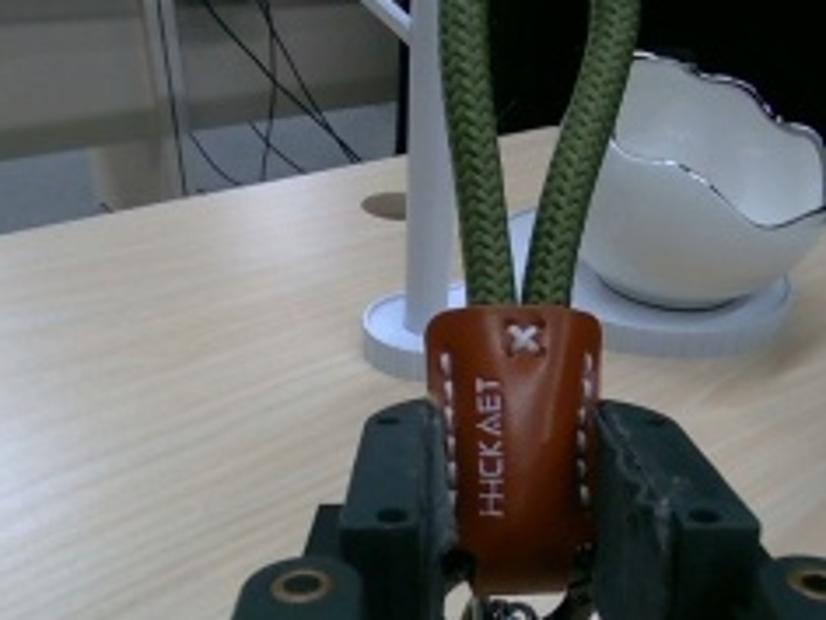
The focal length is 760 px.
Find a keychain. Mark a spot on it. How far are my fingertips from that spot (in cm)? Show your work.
Where the fingertips would meet: pixel (519, 460), depth ≈ 11.4 cm
Keychain: pixel (516, 439), depth ≈ 9.6 cm
Ahead = object depth − fingertip depth = 9.6 − 11.4 = -1.8 cm
Right of the fingertips ≈ -0.2 cm
Down from the fingertips ≈ -0.4 cm
Straight-line distance = √(ahead² + right² + down²) = √((-1.8)² + (-0.2)² + (-0.4)²) = 1.9 cm
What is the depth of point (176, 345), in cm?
35.2
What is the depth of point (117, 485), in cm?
27.3
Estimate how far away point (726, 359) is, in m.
0.375
